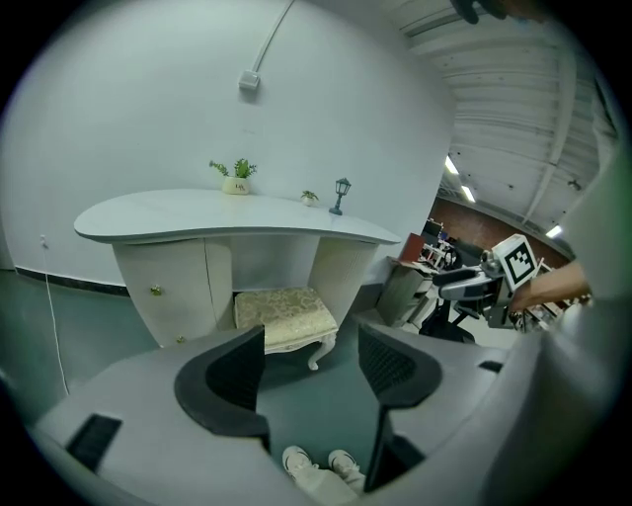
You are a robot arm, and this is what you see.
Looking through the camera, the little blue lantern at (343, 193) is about 755 millimeters away.
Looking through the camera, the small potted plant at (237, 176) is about 649 millimeters away.
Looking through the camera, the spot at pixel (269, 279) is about 1069 millimeters away.
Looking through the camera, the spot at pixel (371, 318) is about 1675 millimeters away.
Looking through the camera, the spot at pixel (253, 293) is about 596 millimeters away.
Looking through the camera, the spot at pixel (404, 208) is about 1331 millimeters away.
